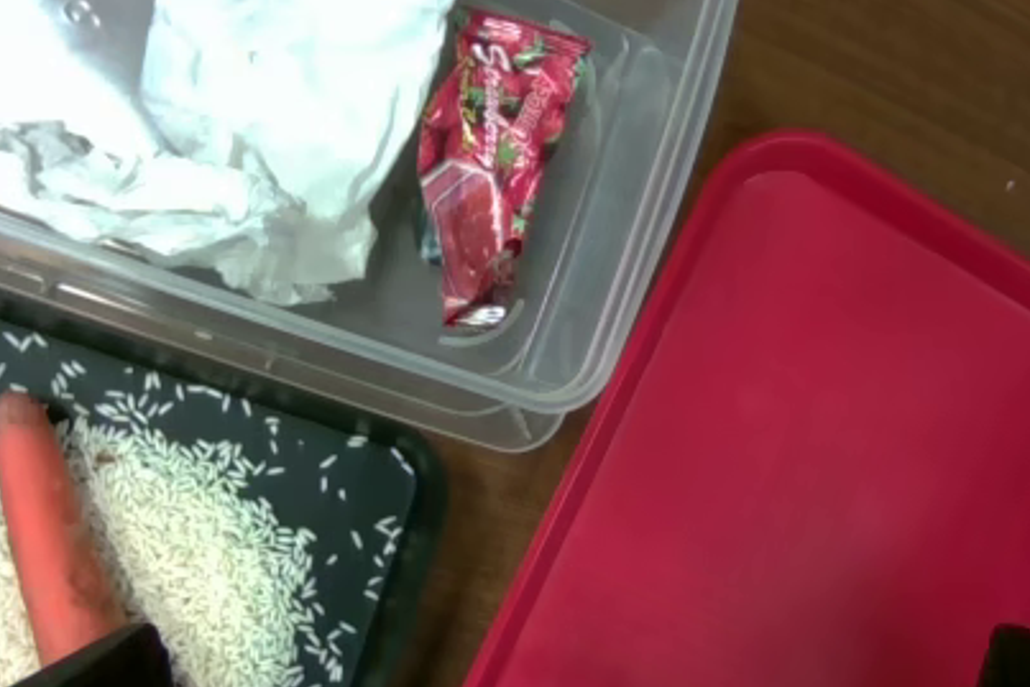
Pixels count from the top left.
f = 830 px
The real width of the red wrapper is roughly 0.046 m.
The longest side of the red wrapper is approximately 0.110 m.
